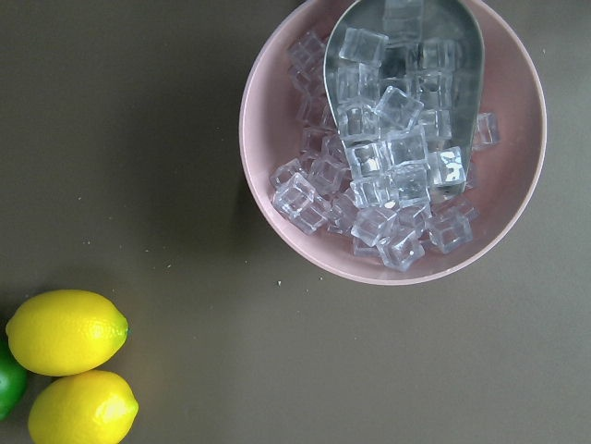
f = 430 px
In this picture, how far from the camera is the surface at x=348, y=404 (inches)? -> 15.2 inches
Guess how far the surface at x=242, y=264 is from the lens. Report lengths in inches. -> 14.9 inches
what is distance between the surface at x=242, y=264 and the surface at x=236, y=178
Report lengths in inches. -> 3.0 inches
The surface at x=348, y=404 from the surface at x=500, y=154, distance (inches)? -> 9.8 inches
